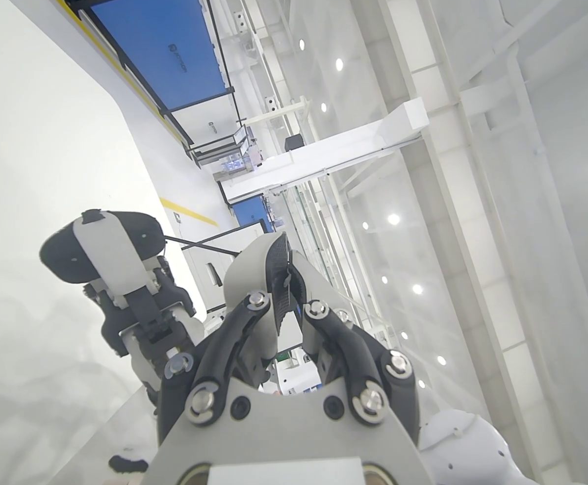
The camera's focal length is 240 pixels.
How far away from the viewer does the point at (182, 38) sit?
Approx. 1.94 metres
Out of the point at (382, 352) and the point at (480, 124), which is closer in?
The point at (382, 352)
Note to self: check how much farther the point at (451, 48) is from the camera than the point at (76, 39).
Approx. 1.10 metres
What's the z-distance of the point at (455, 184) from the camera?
Approx. 2.72 metres
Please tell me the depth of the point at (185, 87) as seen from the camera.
Approx. 2.40 metres
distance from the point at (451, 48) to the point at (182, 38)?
Approx. 2.87 metres
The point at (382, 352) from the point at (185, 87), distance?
Approx. 3.13 metres
